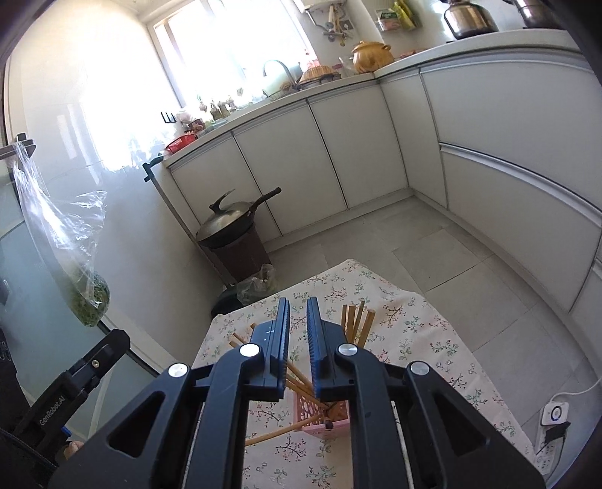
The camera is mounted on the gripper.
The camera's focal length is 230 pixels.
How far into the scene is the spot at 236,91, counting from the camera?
That's 137.9 cm.
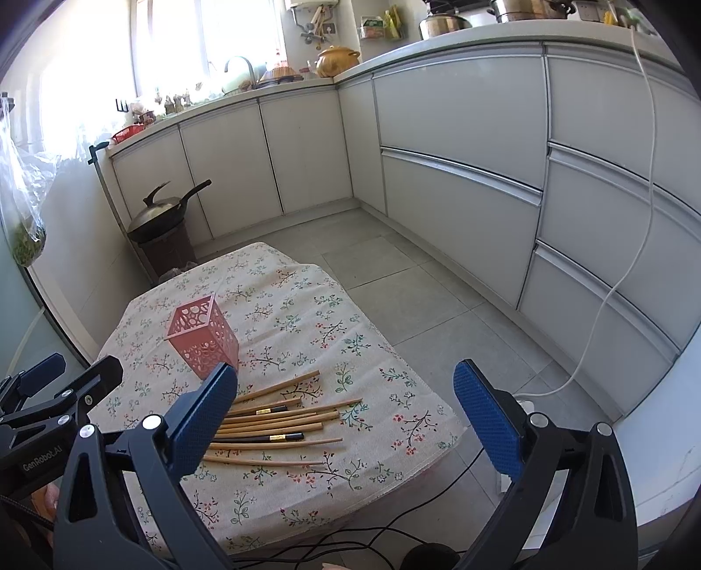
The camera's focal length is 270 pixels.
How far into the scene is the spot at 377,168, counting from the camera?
That's 109.8 cm.
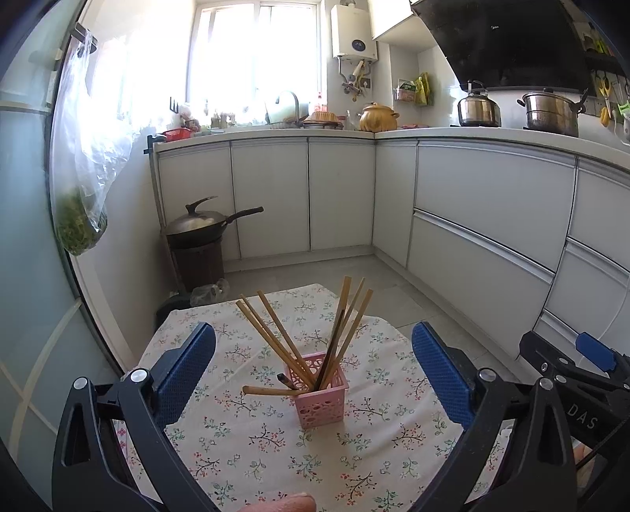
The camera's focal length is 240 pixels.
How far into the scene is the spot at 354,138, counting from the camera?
That's 123.7 cm.
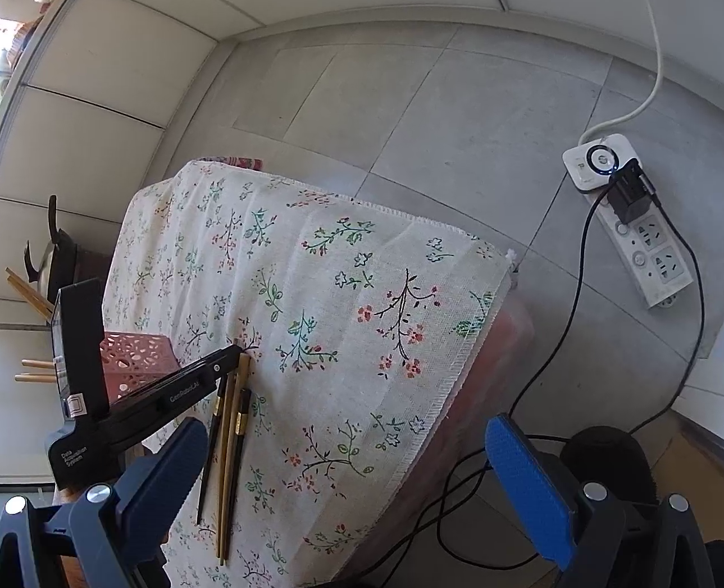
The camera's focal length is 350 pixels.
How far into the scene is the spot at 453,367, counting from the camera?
That's 17.4 cm.
